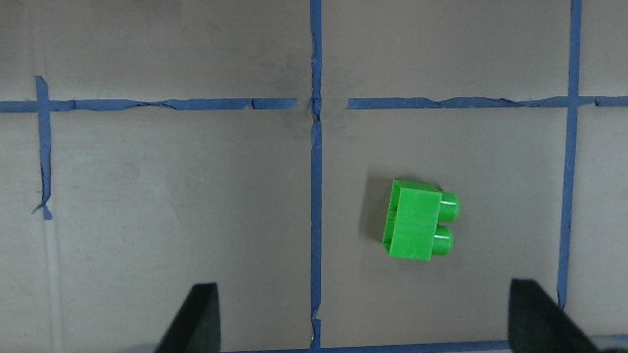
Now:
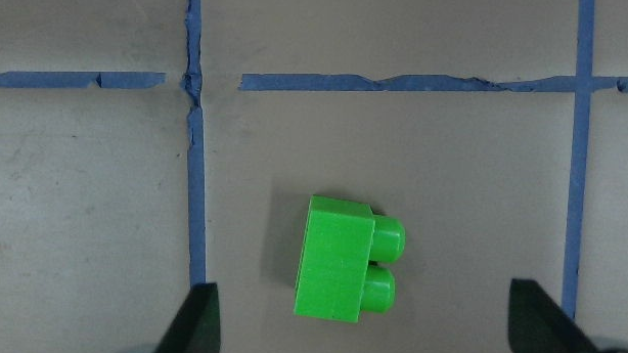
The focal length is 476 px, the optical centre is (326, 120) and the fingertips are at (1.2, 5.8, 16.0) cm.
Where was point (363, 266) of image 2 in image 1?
[434, 225]
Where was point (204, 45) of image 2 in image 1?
[323, 79]
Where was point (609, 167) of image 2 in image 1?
[590, 156]
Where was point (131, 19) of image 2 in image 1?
[275, 63]
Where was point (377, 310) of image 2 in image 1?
[441, 254]
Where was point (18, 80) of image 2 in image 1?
[197, 105]
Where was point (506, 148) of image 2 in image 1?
[523, 145]
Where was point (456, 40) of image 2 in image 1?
[490, 73]
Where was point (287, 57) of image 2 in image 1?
[379, 86]
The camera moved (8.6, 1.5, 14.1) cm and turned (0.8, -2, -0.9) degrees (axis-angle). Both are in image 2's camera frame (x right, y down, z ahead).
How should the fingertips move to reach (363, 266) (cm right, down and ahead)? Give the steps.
Same point in image 1: (434, 225)
Lens distortion: small
Corrected for the turn = (434, 225) rotated by (-0.8, 2, 0.9) degrees = (450, 235)
Disparity in x = 450 − 363 = 87 px
Pixels from centre = 450 − 326 = 124 px
Depth = (focal length × move right − pixels from centre × move ahead) ÷ disparity = (476 × 8.6 − 124 × 14.1) ÷ 87 = (4093.6 − 1748.4) ÷ 87 = 2345.2 ÷ 87 = 27.0 cm
Right of the camera = (x − centre x) × depth ÷ focal length = (363 − 326) × 27.0 ÷ 476 = 2.1 cm
Down from the camera = (y − centre y) × depth ÷ focal length = (266 − 120) × 27.0 ÷ 476 = 8.3 cm
Offset = (right, down, depth) − fingertips = (2.1, 8.3, 27.0) − (1.2, 5.8, 16.0) = (0.9, 2.5, 11.0) cm
Between the fingers? no
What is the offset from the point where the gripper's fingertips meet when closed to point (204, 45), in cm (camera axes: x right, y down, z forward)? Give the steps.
Same point in image 1: (323, 79)
Lens distortion: small
Corrected for the turn = (323, 79) rotated by (-0.8, 2, 0.9) degrees = (340, 86)
Disparity in x = 340 − 204 = 136 px
Pixels from centre = 340 − 326 = 14 px
Depth = (focal length × move right − pixels from centre × move ahead) ÷ disparity = (476 × 8.6 − 14 × 14.1) ÷ 136 = (4093.6 − 197.4) ÷ 136 = 3896.2 ÷ 136 = 28.6 cm
Right of the camera = (x − centre x) × depth ÷ focal length = (204 − 326) × 28.6 ÷ 476 = -7.3 cm
Down from the camera = (y − centre y) × depth ÷ focal length = (45 − 120) × 28.6 ÷ 476 = -4.5 cm
Offset = (right, down, depth) − fingertips = (-7.3, -4.5, 28.6) − (1.2, 5.8, 16.0) = (-8.5, -10.3, 12.6) cm
Between the fingers? no
